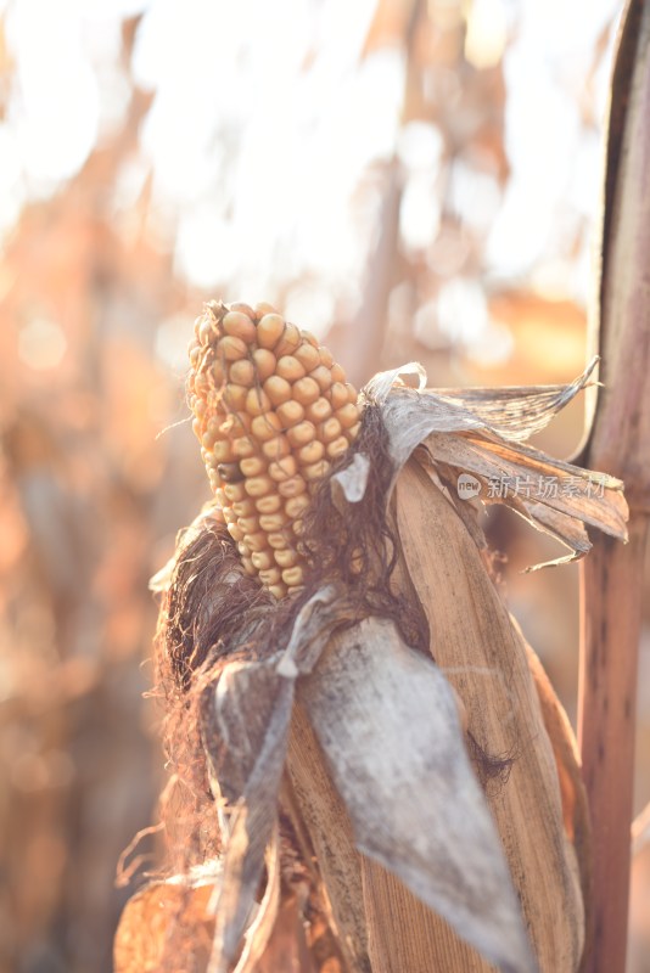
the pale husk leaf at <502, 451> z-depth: 14.4 inches
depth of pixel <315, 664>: 13.0 inches
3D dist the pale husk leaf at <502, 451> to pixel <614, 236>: 2.8 inches
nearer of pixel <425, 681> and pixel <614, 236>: pixel <425, 681>
